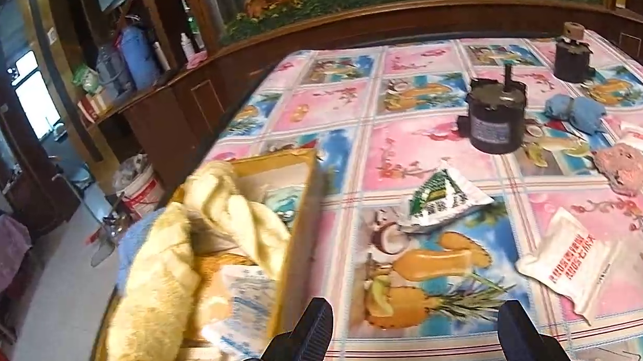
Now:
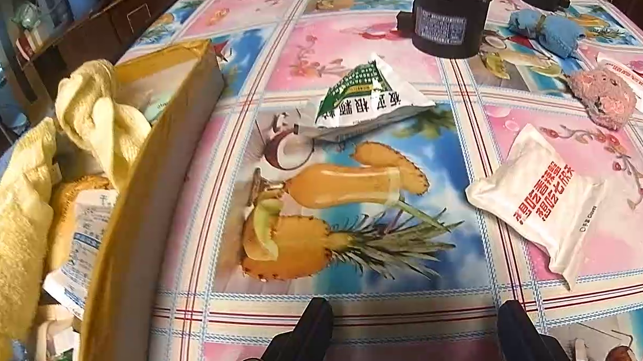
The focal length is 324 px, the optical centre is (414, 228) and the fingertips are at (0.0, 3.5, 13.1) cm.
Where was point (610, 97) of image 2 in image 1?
[625, 169]
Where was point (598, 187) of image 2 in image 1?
[613, 248]
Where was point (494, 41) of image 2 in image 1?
[533, 129]
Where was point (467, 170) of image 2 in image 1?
[517, 248]
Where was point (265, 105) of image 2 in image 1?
[365, 203]
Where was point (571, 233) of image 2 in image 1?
[591, 286]
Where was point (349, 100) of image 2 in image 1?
[432, 203]
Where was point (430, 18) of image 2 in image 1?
[482, 125]
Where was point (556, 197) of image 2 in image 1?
[579, 261]
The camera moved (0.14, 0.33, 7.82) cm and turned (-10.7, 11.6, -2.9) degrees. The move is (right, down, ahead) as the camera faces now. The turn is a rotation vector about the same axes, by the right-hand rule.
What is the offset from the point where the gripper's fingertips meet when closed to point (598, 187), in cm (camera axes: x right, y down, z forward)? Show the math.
In image 1: (613, 248)
Lens distortion: too large to triangulate
Depth ≈ 16.5 cm
Right of the camera ≈ 10.7 cm
Down from the camera ≈ -2.4 cm
Offset = (right, down, depth) - fingertips = (10.7, -2.4, 16.5) - (0.0, 3.5, 13.1) = (10.7, -5.9, 3.4) cm
Would the fingertips close on that exact spot? no
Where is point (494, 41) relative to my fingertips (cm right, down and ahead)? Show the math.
In image 1: (533, 129)
Lens distortion: too large to triangulate
Depth ≈ 25.7 cm
Right of the camera ≈ 7.4 cm
Down from the camera ≈ -17.4 cm
Offset = (right, down, depth) - fingertips = (7.4, -17.4, 25.7) - (0.0, 3.5, 13.1) = (7.4, -20.9, 12.6) cm
Would the fingertips close on that exact spot? no
